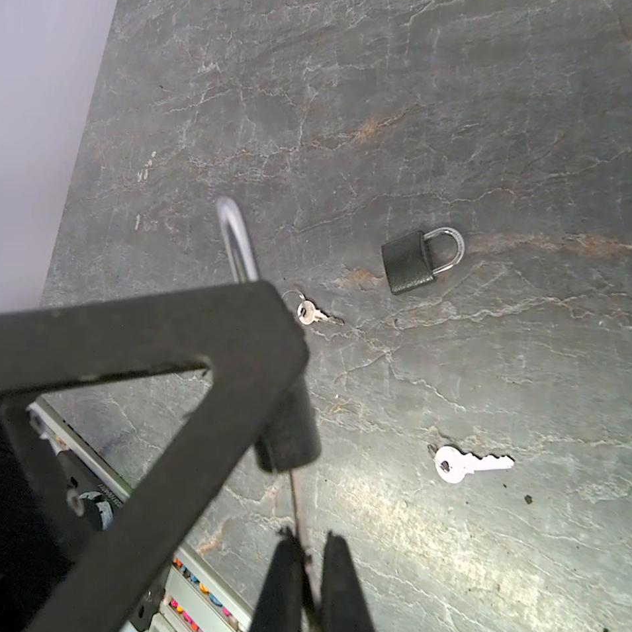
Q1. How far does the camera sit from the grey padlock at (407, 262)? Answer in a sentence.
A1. The distance between the camera and the grey padlock at (407, 262) comes out to 27.9 cm.

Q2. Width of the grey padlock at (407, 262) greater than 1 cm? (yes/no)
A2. Yes.

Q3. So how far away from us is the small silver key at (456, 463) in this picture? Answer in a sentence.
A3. From where the picture was taken, the small silver key at (456, 463) is about 26.0 cm away.

